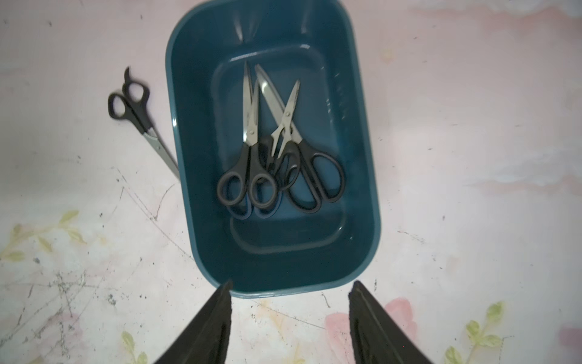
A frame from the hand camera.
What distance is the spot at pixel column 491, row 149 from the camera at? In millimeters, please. 225
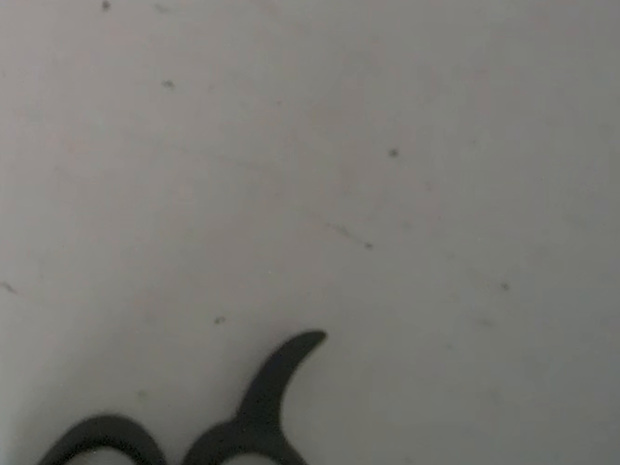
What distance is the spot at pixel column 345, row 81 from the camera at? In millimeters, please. 98
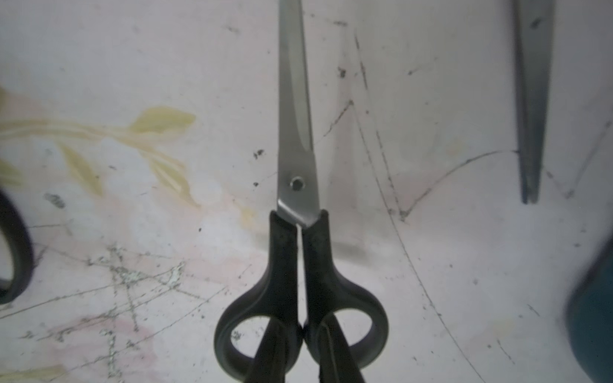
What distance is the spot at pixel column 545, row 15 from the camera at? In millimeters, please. 89
